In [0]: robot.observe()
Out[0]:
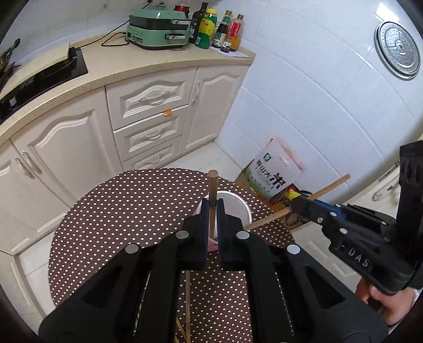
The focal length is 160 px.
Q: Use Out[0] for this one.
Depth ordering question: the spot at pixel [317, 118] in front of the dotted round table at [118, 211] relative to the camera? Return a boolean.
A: False
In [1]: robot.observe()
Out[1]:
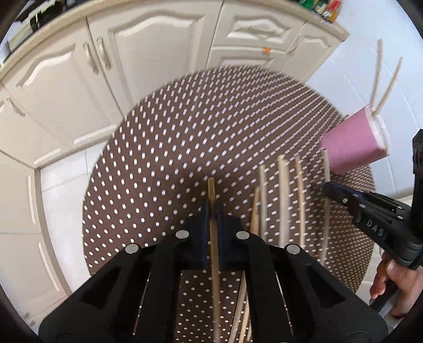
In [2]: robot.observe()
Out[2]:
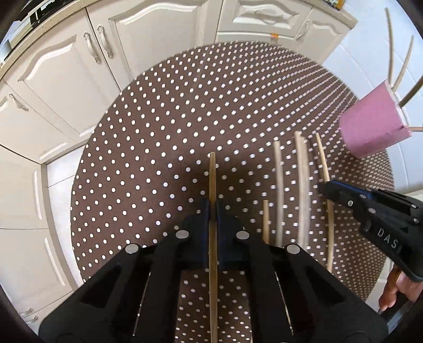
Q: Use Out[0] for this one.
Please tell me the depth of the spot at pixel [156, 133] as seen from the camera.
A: 78.0 cm
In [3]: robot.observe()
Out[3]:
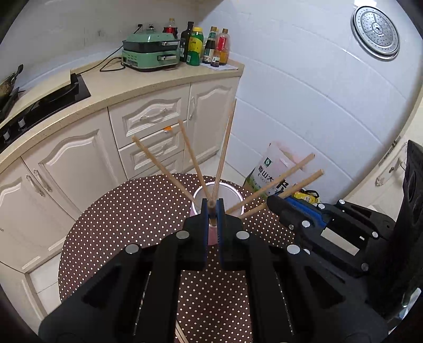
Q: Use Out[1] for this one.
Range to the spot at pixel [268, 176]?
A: 19.0 cm
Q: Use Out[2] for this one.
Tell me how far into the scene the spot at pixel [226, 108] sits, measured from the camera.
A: 16.0 cm
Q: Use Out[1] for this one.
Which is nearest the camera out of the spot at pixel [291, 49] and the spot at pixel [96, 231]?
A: The spot at pixel [96, 231]
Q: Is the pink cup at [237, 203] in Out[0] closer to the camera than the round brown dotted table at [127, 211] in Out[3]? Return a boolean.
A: True
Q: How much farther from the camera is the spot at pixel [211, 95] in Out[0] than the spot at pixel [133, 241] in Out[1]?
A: 71.4 cm
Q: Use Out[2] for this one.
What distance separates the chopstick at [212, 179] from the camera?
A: 13.3 cm
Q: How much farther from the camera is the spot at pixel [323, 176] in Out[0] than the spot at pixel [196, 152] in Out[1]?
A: 63.5 cm
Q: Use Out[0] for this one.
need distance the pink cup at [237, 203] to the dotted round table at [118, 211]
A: 21.9 cm
